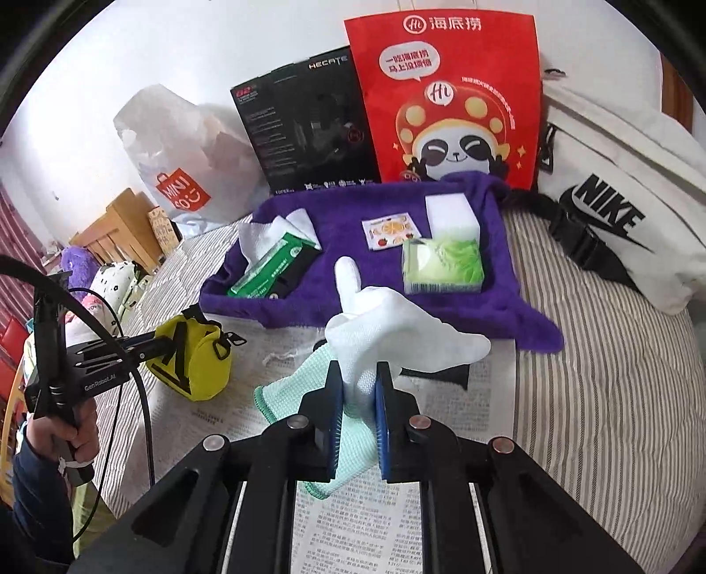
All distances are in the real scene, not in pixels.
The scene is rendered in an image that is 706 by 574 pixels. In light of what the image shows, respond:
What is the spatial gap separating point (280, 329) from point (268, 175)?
30.9cm

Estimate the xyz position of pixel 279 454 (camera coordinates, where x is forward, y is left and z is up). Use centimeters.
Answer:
(6.1, 2.1, -4.1)

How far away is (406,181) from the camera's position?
36.1 cm

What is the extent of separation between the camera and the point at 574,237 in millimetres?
230

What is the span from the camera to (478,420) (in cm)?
17.2

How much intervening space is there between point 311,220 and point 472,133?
25.4 centimetres

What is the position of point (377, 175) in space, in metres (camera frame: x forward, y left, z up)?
(0.383, -0.028, 0.190)

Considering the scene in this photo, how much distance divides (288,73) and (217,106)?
0.233m

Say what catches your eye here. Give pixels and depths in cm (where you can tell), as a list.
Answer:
- purple towel (441, 304)
- newspaper (487, 401): 17.9 cm
- white glove (388, 327): 11.9 cm
- mint cuff (296, 396)
- wooden shelf (119, 229)

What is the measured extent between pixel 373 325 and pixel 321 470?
2.81 inches

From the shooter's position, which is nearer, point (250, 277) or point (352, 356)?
point (352, 356)

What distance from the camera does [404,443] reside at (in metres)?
0.071

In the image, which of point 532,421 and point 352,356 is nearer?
point 352,356

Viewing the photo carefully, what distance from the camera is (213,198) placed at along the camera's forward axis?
403mm

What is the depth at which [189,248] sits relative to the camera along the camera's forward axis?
1.487 ft

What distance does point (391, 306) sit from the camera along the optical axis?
125mm

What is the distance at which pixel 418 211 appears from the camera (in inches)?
13.19
